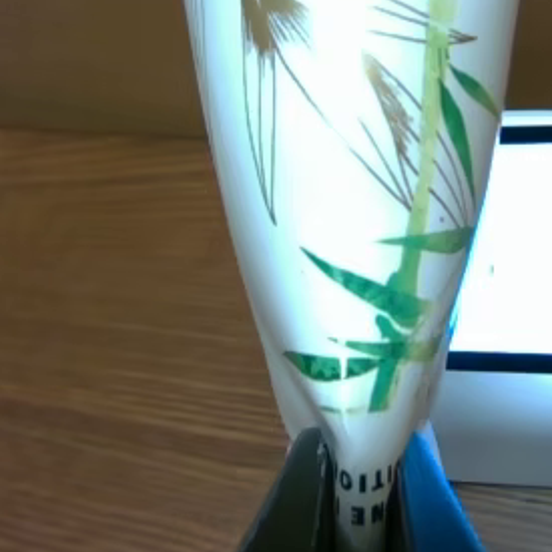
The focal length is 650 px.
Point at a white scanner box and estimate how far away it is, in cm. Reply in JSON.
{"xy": [536, 296], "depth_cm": 21.8}
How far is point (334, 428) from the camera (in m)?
0.07
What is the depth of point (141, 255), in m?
0.34
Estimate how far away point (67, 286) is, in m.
0.34
